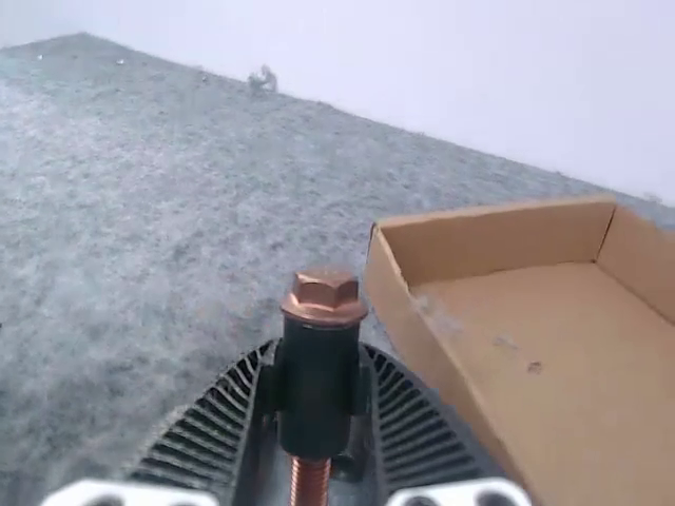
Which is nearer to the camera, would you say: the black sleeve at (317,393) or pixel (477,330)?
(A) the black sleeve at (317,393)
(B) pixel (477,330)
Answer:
A
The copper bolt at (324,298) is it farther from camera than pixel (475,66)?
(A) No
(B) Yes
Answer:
A
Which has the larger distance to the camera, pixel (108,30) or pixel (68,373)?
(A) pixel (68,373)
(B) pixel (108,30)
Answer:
B
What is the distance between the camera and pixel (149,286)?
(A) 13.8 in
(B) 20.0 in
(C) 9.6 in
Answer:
C
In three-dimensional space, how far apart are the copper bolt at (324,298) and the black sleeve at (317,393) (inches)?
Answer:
0.9 in.
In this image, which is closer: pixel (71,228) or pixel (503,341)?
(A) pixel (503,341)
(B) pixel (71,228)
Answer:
A
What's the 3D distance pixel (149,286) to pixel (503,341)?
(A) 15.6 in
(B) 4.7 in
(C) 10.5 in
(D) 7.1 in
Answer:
D
